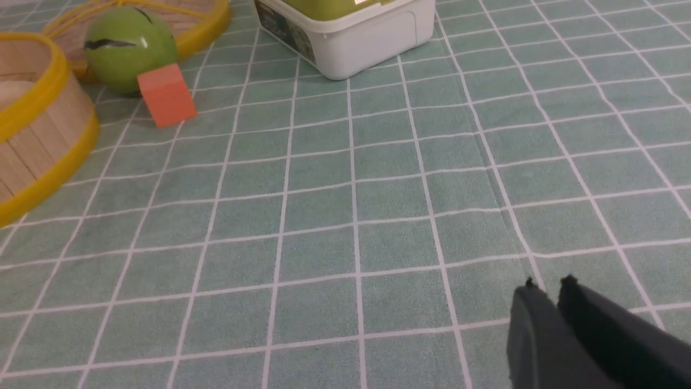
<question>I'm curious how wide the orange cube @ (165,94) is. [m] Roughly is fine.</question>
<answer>0.04 m.</answer>
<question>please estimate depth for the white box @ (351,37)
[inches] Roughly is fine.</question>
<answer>16 in.</answer>
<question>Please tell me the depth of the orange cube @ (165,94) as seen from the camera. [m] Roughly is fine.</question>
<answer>0.41 m.</answer>
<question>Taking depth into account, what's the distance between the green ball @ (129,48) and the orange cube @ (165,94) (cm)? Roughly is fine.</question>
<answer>6 cm.</answer>
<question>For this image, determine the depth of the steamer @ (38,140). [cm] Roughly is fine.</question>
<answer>36 cm.</answer>
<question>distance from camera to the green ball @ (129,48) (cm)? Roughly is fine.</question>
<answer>43 cm.</answer>
